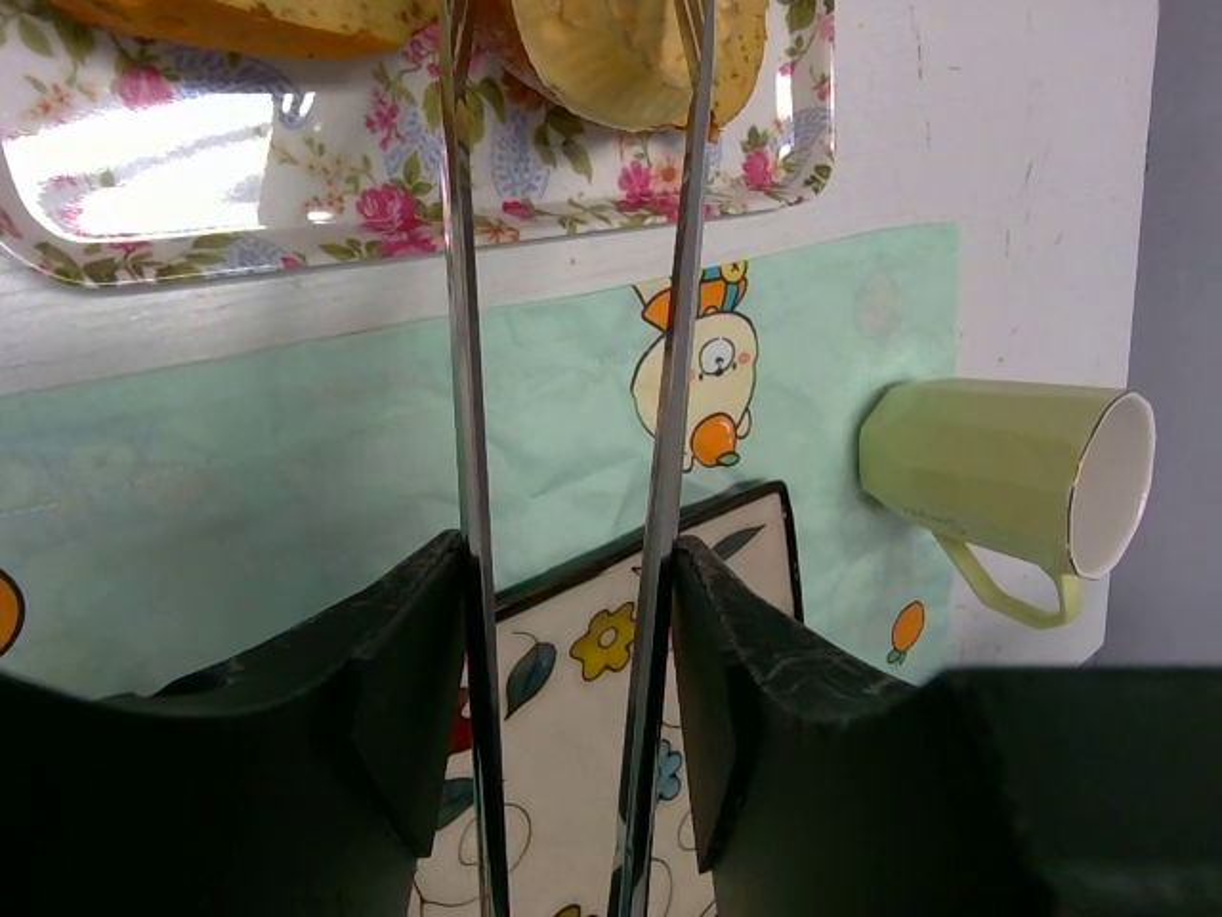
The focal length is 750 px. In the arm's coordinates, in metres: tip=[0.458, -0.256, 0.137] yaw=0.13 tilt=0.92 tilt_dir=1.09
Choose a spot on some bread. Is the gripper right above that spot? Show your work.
Bread: at (298, 33)
Where the gripper would land: (366, 468)
Error right in the picture ~ -0.026 m
Error up in the picture ~ 0.112 m
Picture right, in the arm's axes = (cos(yaw), sin(yaw)) = (cos(0.13), sin(0.13)) = (0.992, 0.130)
Picture up, in the arm's axes = (-sin(yaw), cos(yaw)) = (-0.130, 0.992)
Move = error right * picture right + error up * picture up = -0.026 * (0.992, 0.130) + 0.112 * (-0.130, 0.992) = (-0.040, 0.108) m
Target = tip + move = (0.458, -0.256) + (-0.040, 0.108) = (0.418, -0.148) m
Distance to move = sqrt((-0.040)**2 + 0.108**2) = 0.115 m
Lined up (within 0.02 m)? 0.115 >= 0.02, so no
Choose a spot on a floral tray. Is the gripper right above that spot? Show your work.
Floral tray: at (159, 161)
Where the gripper would land: (366, 468)
Error right in the picture ~ -0.052 m
Error up in the picture ~ 0.087 m
Picture right, in the arm's axes = (cos(yaw), sin(yaw)) = (cos(0.13), sin(0.13)) = (0.992, 0.130)
Picture up, in the arm's axes = (-sin(yaw), cos(yaw)) = (-0.130, 0.992)
Move = error right * picture right + error up * picture up = -0.052 * (0.992, 0.130) + 0.087 * (-0.130, 0.992) = (-0.063, 0.080) m
Target = tip + move = (0.458, -0.256) + (-0.063, 0.080) = (0.395, -0.176) m
Distance to move = sqrt((-0.063)**2 + 0.080**2) = 0.102 m
Lined up (within 0.02 m)? 0.102 >= 0.02, so no
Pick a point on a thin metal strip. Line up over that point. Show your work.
Thin metal strip: at (478, 593)
Where the gripper would land: (366, 468)
Error right in the picture ~ -0.021 m (as if seen from straight overhead; perspective puts the point's pixel right of the landing spot)
Error up in the picture ~ -0.004 m
Picture right, in the arm's axes = (cos(yaw), sin(yaw)) = (cos(0.13), sin(0.13)) = (0.992, 0.130)
Picture up, in the arm's axes = (-sin(yaw), cos(yaw)) = (-0.130, 0.992)
Move = error right * picture right + error up * picture up = -0.021 * (0.992, 0.130) + (-0.004) * (-0.130, 0.992) = (-0.020, -0.007) m
Target = tip + move = (0.458, -0.256) + (-0.020, -0.007) = (0.438, -0.263) m
Distance to move = sqrt((-0.020)**2 + (-0.007)**2) = 0.021 m
Lined up before moving (within 0.02 m)? 0.021 >= 0.02, so no
